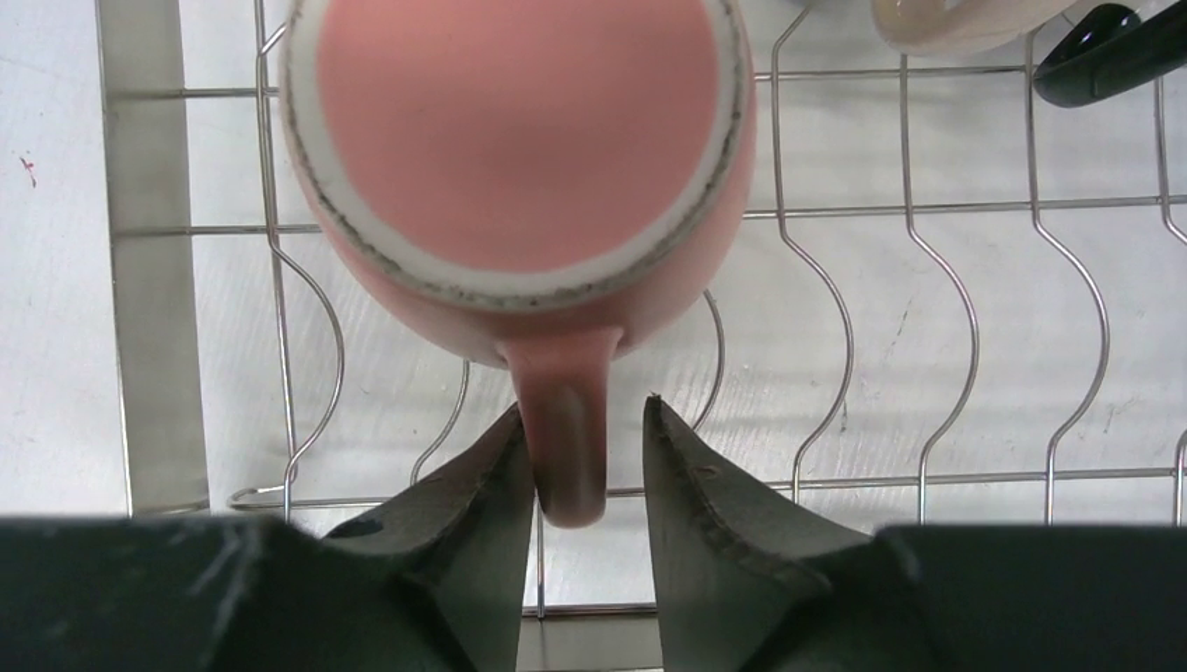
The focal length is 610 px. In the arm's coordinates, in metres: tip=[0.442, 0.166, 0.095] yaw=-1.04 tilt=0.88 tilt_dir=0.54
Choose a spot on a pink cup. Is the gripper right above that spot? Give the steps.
Pink cup: pixel (521, 132)
Spot straight below the gripper: (589, 413)
Offset right in the picture ≈ -0.008 m
Offset up in the picture ≈ 0.046 m
Picture right, in the arm's axes = (cos(yaw), sin(yaw)) = (cos(-1.04), sin(-1.04)) = (0.506, -0.862)
Picture up, in the arm's axes = (-sin(yaw), cos(yaw)) = (0.862, 0.506)
Move = offset right × picture right + offset up × picture up = -0.008 × (0.506, -0.862) + 0.046 × (0.862, 0.506) = (0.036, 0.030) m
Goal = tip + move = (0.442, 0.166) + (0.036, 0.030) = (0.478, 0.196) m
Length of the move = √(0.036² + 0.030²) = 0.047 m
Lined up (within 0.02 m)? 0.047 ≥ 0.02, so no
